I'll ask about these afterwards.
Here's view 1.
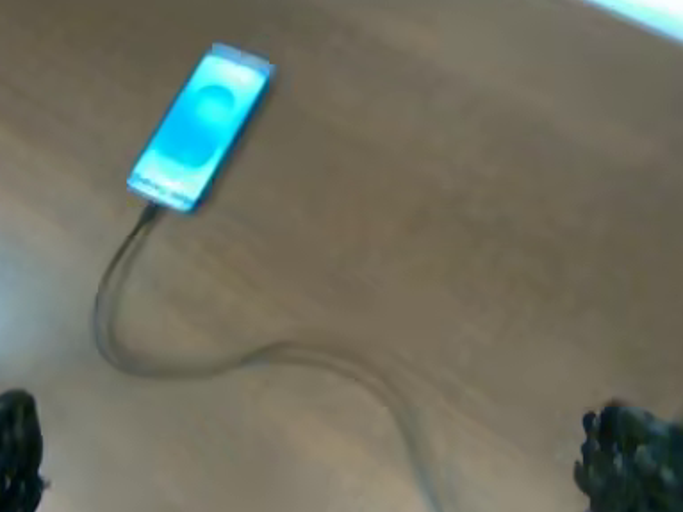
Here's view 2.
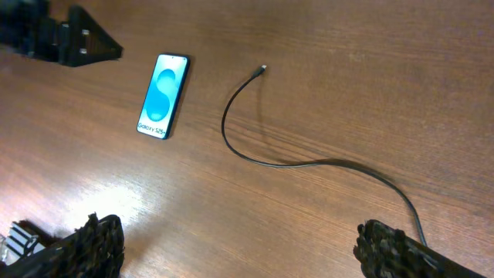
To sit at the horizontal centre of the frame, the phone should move right.
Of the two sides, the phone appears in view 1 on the left.
